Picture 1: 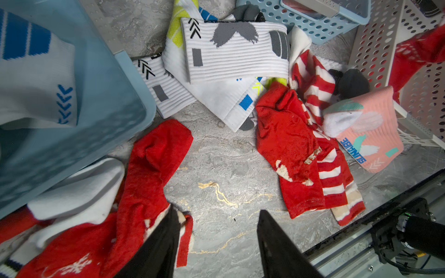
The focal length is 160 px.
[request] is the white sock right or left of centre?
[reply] left
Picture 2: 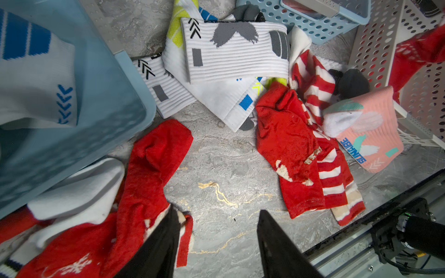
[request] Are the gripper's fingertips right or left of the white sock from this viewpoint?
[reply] right
